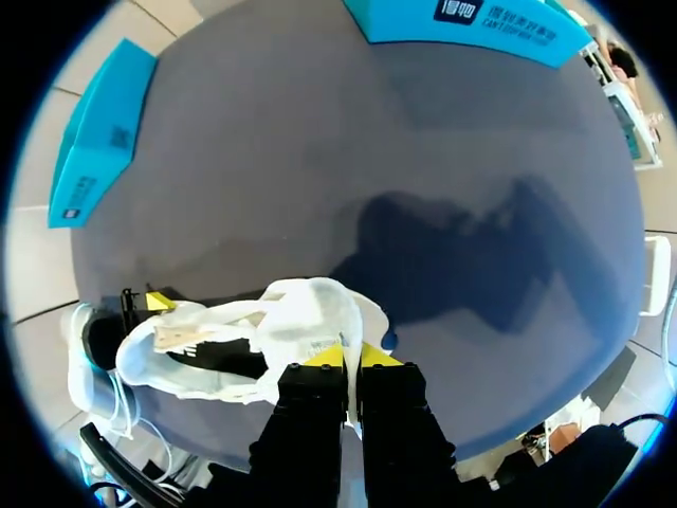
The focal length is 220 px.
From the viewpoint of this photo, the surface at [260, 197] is 0.203 meters away.
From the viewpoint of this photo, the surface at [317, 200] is 0.201 meters away.
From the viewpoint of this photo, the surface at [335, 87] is 0.185 meters away.
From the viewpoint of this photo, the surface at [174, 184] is 0.207 meters away.
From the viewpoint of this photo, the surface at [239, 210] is 0.206 meters away.
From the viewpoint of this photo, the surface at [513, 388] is 0.212 meters away.
